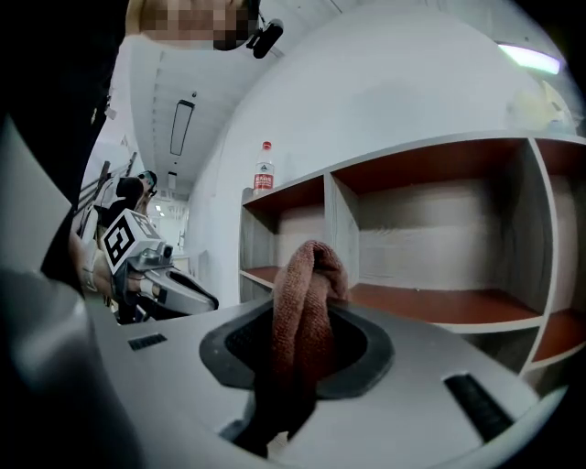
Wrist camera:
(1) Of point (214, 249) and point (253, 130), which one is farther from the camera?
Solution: That would be point (214, 249).
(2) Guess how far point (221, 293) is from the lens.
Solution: Roughly 91.9 centimetres.
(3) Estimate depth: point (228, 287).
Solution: It's roughly 81.5 centimetres from the lens.
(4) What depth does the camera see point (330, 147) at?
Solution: Close to 37.0 centimetres.
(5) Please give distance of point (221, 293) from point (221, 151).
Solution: roughly 150.9 centimetres
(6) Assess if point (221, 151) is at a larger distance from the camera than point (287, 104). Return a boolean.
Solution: True
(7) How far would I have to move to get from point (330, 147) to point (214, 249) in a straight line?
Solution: My estimate is 113.1 centimetres.
